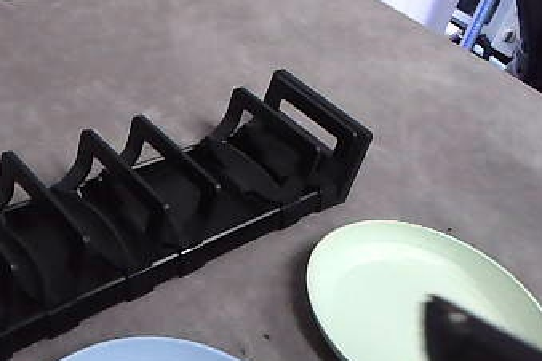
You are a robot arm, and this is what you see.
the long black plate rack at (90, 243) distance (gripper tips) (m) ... 0.339
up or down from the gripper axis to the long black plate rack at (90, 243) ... down
